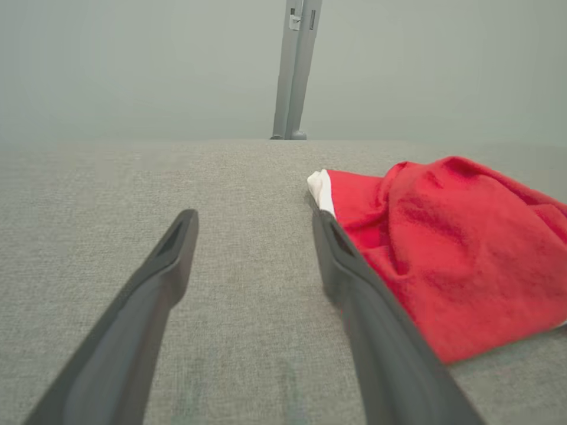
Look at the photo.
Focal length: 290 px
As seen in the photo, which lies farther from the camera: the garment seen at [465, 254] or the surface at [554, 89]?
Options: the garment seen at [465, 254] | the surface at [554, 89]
the surface at [554, 89]
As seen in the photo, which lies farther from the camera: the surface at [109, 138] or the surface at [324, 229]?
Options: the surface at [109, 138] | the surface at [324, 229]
the surface at [109, 138]
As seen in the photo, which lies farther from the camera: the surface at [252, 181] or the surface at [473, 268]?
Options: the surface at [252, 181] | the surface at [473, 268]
the surface at [252, 181]
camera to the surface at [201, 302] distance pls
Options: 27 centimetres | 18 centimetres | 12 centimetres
18 centimetres
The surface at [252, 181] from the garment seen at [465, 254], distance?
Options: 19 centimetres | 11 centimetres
19 centimetres
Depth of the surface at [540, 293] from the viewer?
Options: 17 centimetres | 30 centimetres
17 centimetres
